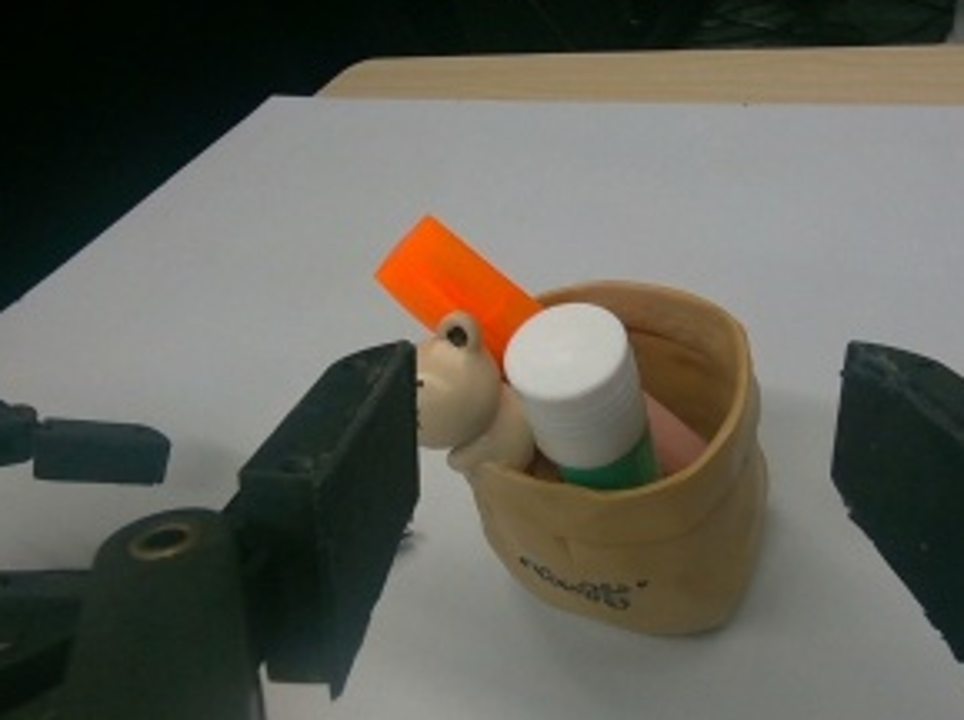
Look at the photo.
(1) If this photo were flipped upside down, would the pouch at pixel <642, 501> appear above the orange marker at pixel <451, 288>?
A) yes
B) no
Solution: A
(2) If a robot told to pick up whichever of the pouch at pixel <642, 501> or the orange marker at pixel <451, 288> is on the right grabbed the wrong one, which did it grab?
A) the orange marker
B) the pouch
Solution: A
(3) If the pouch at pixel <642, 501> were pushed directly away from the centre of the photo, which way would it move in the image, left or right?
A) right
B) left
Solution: A
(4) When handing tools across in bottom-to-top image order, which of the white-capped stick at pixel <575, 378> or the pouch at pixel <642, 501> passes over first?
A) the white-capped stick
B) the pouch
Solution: B
